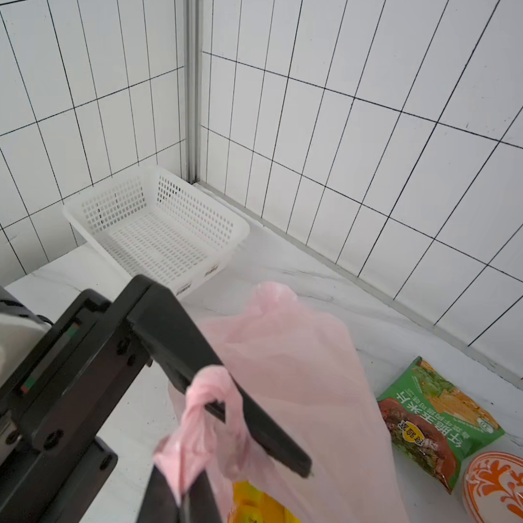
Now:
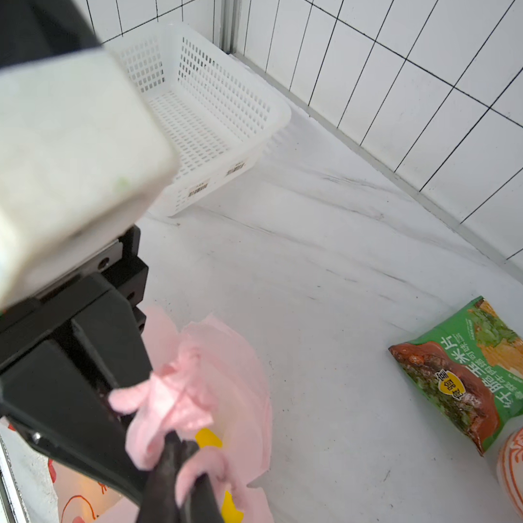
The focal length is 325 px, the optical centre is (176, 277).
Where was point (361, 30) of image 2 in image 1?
[290, 168]
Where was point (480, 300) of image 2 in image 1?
[419, 360]
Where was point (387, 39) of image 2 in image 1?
[310, 174]
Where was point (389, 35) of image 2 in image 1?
[310, 171]
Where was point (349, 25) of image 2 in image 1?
[281, 164]
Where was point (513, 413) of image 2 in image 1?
[465, 452]
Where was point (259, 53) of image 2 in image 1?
[218, 181]
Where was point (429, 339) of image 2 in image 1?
[387, 396]
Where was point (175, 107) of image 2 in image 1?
[156, 225]
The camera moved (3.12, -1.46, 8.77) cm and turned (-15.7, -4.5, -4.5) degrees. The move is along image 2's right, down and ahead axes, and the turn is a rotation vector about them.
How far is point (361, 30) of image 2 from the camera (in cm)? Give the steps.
In image 1: (290, 168)
Lens distortion: small, but non-square pixels can throw off triangulation
Depth ~ 52.1 cm
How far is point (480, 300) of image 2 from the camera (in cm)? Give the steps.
In image 1: (419, 360)
Lens distortion: small, but non-square pixels can throw off triangulation
Depth ~ 43.2 cm
